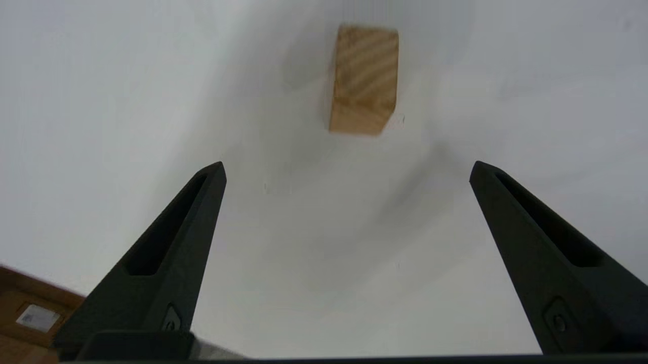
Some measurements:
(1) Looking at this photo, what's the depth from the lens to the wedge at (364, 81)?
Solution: 13.0 centimeters
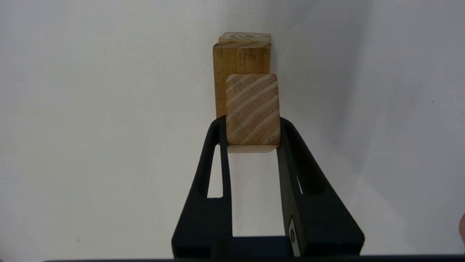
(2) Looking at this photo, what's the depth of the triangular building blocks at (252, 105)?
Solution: 10.0 centimeters
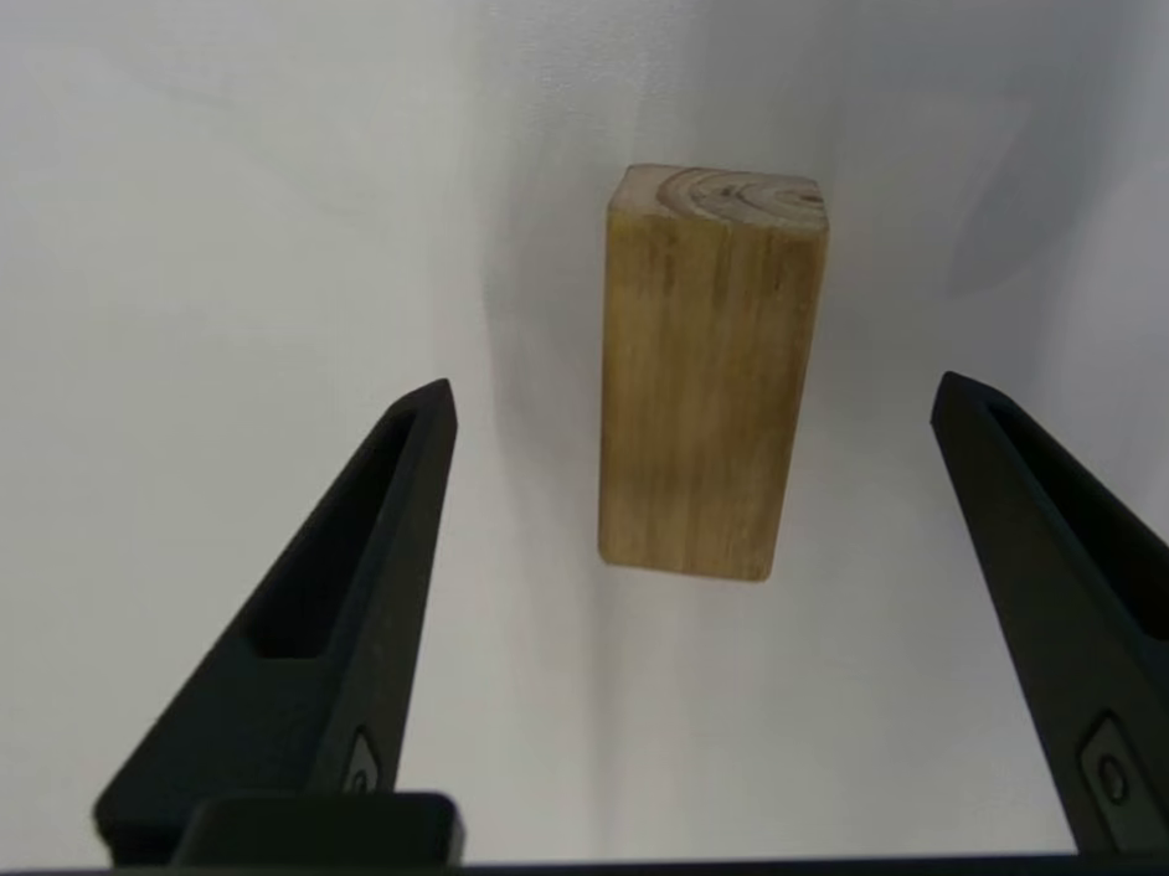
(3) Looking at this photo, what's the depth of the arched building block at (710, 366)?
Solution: 11.0 centimeters
